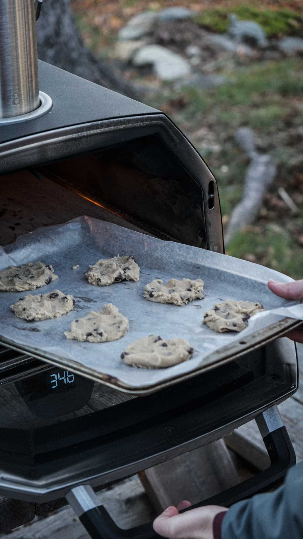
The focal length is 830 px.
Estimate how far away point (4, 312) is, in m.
0.92
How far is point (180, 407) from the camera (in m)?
0.88
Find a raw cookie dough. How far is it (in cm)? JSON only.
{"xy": [156, 352], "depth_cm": 85.7}
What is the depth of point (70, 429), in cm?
85.7
